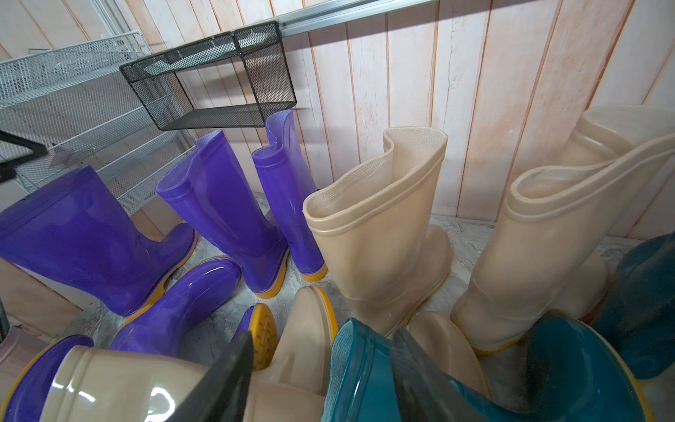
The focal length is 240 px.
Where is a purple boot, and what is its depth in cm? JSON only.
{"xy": [287, 180], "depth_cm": 31.2}
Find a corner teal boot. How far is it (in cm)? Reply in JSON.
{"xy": [582, 384], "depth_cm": 22.3}
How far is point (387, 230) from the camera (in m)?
0.213
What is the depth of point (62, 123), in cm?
52.3
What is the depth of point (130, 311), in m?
0.494
